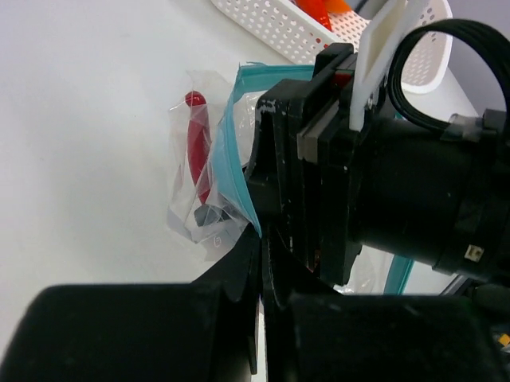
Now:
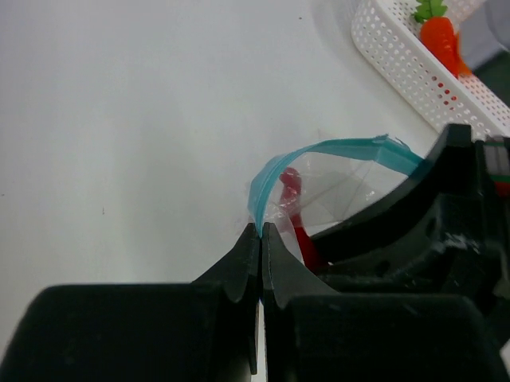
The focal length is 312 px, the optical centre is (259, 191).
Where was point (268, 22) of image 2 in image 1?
out of view
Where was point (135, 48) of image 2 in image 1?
out of view
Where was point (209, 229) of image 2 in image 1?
[91, 269]
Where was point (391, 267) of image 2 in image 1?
moved
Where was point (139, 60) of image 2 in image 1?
out of view
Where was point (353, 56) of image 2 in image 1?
[214, 17]
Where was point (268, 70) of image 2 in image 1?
[114, 56]
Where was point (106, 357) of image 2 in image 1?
on the gripper
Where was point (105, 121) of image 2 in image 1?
out of view
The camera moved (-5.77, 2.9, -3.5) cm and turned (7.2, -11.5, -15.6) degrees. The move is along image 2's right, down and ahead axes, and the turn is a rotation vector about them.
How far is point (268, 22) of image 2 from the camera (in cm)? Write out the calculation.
Match in image 1: out of view, so can't triangulate
Estimated depth ≈ 42.5 cm
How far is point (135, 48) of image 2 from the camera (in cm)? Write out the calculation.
Match in image 1: out of view, so can't triangulate
Estimated depth ≈ 35.9 cm
